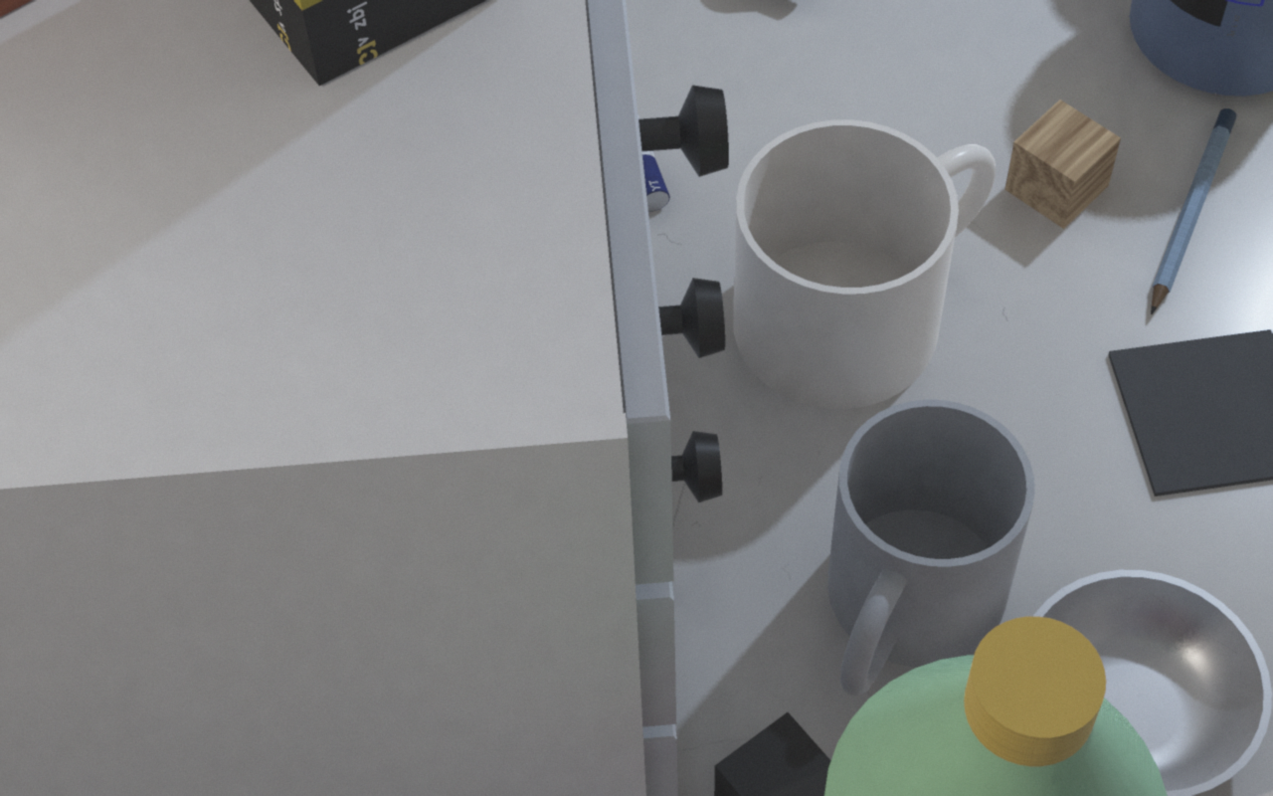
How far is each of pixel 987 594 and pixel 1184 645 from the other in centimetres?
9.0

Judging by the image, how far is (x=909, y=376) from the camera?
87.9 centimetres

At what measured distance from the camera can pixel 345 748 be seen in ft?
2.15

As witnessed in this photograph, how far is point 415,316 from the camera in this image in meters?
0.54

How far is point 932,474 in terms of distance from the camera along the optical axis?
2.703 ft

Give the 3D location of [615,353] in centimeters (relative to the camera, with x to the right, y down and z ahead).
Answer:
(-0.5, -1.1, 53.2)

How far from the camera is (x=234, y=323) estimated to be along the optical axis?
0.54 meters

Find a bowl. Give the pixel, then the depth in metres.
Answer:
(1174, 671), 0.807 metres

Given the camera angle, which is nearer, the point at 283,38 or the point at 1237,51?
the point at 283,38

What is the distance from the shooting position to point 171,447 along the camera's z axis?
0.52 metres

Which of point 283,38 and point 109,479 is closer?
point 109,479

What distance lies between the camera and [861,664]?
75.2 cm

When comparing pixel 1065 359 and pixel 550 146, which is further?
pixel 1065 359

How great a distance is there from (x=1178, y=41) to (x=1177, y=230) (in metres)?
0.09

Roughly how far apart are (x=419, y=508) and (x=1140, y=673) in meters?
0.37

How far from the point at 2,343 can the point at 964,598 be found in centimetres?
37.6

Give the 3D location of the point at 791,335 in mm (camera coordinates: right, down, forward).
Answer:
(62, -25, 846)

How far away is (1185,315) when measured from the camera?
2.960 feet

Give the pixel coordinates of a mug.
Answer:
(932, 510)
